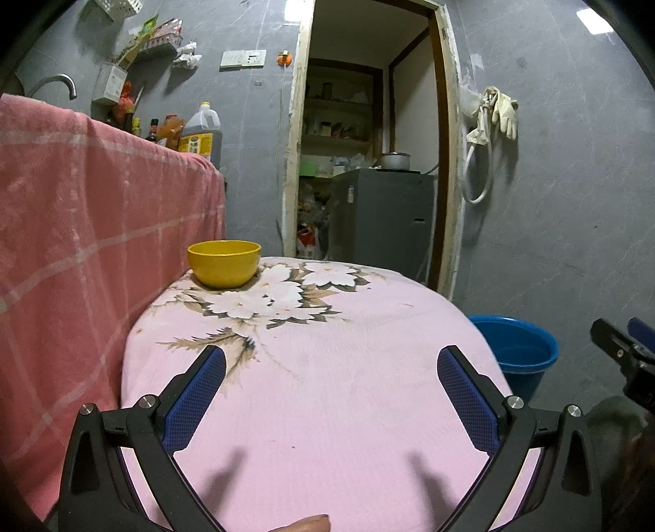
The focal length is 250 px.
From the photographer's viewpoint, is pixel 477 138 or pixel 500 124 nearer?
pixel 500 124

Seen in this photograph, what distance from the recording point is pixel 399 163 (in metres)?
1.40

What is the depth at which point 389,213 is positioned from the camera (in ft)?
4.32

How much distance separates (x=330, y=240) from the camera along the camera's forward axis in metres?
1.74

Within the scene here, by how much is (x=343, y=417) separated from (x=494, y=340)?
56.8 centimetres

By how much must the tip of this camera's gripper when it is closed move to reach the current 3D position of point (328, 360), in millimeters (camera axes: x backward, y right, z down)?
(-99, 0, 46)

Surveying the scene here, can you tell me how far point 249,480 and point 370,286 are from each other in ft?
1.20

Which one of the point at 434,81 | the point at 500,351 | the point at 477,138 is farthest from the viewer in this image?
the point at 434,81

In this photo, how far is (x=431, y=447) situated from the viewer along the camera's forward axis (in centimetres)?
13.4

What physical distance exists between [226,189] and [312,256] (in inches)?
42.90

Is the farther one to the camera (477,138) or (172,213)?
(477,138)

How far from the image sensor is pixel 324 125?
1.95 metres

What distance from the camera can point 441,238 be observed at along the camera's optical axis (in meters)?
1.08

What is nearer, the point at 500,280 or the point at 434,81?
the point at 500,280

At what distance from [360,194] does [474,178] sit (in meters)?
0.59

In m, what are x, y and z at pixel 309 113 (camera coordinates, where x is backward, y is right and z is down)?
(-1.883, -0.172, -1.437)

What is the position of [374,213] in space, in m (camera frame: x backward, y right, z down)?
(-1.294, 0.242, -0.329)

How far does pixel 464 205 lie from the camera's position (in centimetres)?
97.6

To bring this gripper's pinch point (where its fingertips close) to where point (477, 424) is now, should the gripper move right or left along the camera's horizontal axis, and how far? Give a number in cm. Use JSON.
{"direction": "right", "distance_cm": 5.3}

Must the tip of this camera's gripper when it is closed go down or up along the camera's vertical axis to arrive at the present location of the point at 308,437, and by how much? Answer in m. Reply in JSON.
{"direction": "down", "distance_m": 0.075}

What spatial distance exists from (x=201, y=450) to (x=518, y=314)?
3.417 feet

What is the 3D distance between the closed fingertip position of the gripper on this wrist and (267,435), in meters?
0.09

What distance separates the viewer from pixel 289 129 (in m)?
0.78

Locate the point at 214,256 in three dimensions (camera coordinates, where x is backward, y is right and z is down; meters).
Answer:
(-0.371, -0.182, -0.030)

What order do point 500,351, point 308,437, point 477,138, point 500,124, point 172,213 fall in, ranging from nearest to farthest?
point 308,437 → point 172,213 → point 500,351 → point 500,124 → point 477,138

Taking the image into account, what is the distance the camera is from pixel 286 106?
0.75 metres

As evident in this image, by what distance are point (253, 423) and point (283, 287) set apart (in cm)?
29.0
